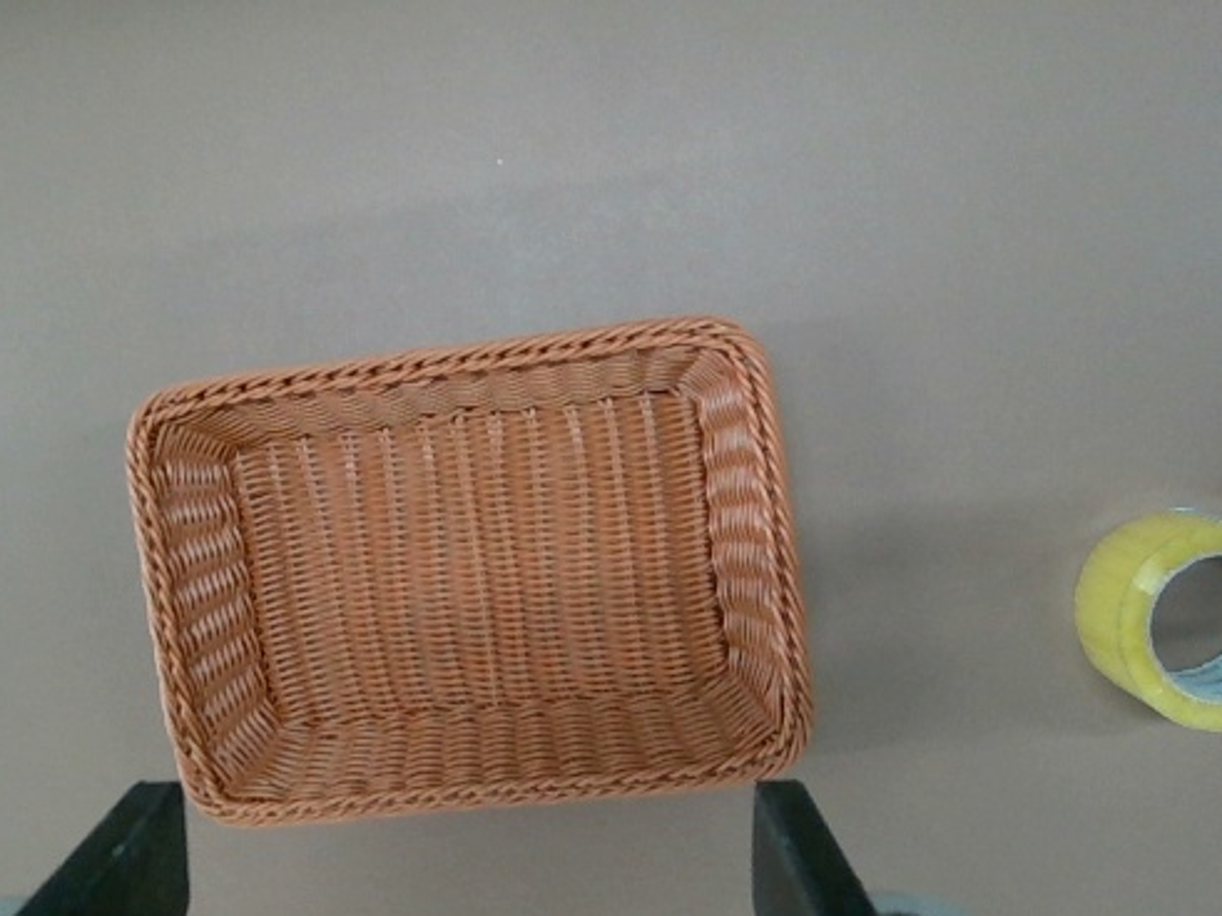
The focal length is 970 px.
I'm about to grab the brown basket at (484, 576). How wide is it in cm? Answer in a sentence.
Answer:
I'd put it at 23.6 cm.
How long is the brown basket at (484, 576) in cm? Tell me briefly.
Answer:
Estimated 33.1 cm.
How far does the camera sit from the brown basket at (484, 576) in cm? Answer in a sentence.
Answer:
I'd say 55.3 cm.
